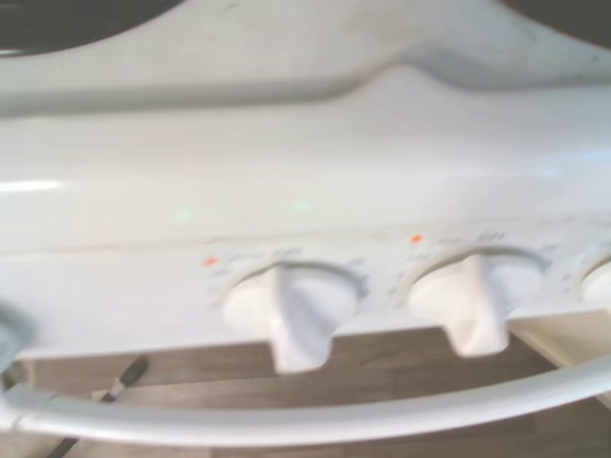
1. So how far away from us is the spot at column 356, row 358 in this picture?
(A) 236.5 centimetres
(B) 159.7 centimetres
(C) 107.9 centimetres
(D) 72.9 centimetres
C
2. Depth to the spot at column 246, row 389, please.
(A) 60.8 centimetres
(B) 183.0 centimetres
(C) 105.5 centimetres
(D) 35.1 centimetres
C
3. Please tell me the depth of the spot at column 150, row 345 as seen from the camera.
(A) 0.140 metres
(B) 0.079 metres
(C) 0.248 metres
C
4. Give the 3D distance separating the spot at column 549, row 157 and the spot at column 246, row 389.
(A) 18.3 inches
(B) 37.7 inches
B
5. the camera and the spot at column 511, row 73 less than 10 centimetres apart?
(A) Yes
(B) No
B
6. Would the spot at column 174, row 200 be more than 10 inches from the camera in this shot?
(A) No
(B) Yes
A
